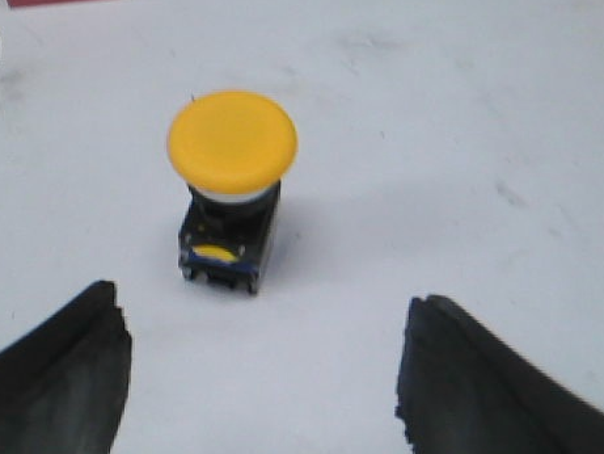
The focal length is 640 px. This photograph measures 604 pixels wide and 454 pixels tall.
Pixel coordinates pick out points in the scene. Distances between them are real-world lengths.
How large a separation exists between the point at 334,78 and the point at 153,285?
131 mm

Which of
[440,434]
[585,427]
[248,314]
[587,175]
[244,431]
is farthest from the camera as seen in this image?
[587,175]

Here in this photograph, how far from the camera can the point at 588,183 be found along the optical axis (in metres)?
0.28

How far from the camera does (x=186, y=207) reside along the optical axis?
0.26 meters

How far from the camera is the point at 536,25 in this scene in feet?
1.08

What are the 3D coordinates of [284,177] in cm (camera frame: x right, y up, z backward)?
(-0.7, 2.1, -26.8)

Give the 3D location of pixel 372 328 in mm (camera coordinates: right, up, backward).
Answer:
(26, -37, -237)

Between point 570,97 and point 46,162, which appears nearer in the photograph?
point 46,162

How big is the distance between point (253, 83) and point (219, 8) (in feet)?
0.18

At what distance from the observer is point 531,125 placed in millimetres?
295

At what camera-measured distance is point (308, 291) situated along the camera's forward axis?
9.52 inches

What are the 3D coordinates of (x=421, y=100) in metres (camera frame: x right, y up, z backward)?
(0.055, 0.059, -0.298)

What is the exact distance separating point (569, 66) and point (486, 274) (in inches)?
5.14

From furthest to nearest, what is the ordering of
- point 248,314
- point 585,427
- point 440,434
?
1. point 248,314
2. point 440,434
3. point 585,427

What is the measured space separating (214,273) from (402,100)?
0.425 feet

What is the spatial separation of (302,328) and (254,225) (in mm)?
49

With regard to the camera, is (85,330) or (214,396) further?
(214,396)

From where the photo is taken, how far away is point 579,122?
11.76 inches

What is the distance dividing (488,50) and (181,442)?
0.756 feet

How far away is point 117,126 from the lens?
0.27 meters

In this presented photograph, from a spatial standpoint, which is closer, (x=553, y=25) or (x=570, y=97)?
(x=570, y=97)

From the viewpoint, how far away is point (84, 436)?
3.74 inches

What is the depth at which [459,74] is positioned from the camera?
0.31 m
